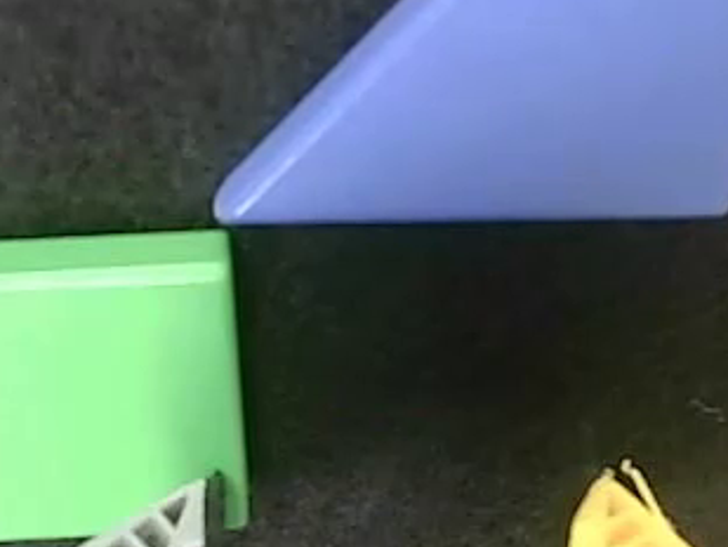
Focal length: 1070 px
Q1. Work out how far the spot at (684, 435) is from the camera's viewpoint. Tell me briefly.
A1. Roughly 12.5 centimeters.

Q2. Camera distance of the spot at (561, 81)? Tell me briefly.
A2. It's 9.4 centimeters away.

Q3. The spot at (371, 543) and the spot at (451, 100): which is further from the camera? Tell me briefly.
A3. The spot at (371, 543) lies farther out.

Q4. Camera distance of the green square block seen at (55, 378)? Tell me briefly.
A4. It's roughly 10.7 centimeters from the lens.

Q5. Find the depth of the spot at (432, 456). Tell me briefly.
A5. Roughly 12.5 centimeters from the viewpoint.

